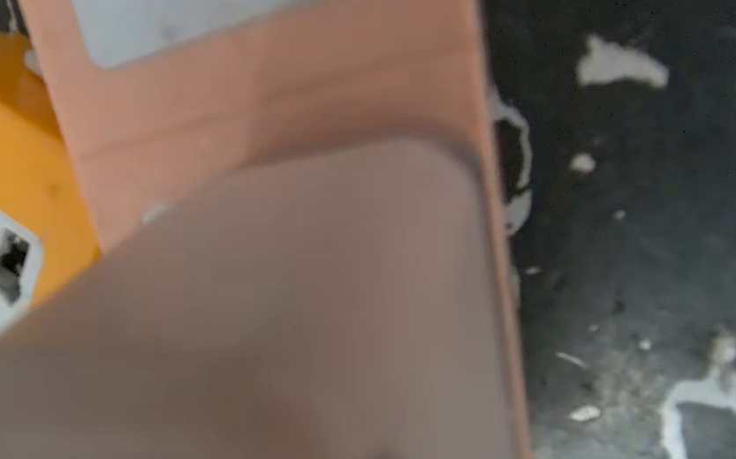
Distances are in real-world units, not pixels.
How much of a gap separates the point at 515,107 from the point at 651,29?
16 mm

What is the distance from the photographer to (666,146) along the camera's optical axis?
0.279 ft

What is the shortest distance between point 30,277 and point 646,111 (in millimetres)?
81

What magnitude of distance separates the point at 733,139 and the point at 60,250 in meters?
0.084

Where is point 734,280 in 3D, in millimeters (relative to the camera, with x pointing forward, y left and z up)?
(89, -44, -7)

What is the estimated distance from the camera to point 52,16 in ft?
0.198

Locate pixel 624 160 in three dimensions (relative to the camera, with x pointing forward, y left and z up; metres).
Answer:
(0.086, -0.030, 0.008)

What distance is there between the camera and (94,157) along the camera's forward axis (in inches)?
2.48

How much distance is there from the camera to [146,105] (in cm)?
6.1

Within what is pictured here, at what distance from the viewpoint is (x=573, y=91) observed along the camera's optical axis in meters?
0.084

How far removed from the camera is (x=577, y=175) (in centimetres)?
8.7

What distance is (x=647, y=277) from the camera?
0.089m

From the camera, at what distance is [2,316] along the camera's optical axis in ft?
0.246

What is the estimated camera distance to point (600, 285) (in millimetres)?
90

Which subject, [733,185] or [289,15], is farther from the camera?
[733,185]

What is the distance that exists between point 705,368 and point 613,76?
0.039m

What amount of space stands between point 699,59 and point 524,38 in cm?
1.9

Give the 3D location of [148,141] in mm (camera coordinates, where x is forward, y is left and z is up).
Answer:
(62, 24, 9)
